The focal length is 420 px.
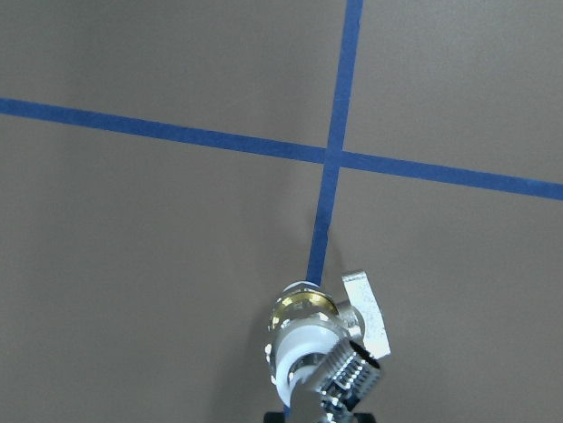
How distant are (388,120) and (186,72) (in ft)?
0.42

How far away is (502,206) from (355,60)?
12.9cm

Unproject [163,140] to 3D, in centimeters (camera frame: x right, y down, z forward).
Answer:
(-7.3, -4.4, 26.0)

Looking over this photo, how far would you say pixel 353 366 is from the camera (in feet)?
0.45

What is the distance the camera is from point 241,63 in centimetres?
25.6

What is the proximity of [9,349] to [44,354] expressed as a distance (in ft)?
0.08

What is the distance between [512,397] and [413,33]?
23.9 centimetres

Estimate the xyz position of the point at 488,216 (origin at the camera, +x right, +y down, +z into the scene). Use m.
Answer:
(0.129, 0.003, 0.261)

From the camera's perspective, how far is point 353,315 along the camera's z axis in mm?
216

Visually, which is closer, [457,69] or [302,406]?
[302,406]

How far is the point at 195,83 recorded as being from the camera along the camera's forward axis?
0.26 metres

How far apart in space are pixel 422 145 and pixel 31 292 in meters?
0.26

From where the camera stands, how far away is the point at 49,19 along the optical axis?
25.5 centimetres

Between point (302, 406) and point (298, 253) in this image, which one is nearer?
point (302, 406)

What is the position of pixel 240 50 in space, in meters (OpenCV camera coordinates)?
(-0.025, -0.098, 0.255)

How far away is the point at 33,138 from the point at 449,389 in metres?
0.31

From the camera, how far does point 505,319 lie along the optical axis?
0.870 feet

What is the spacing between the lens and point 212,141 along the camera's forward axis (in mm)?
259

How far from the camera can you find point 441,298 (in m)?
0.27

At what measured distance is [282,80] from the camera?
256 millimetres
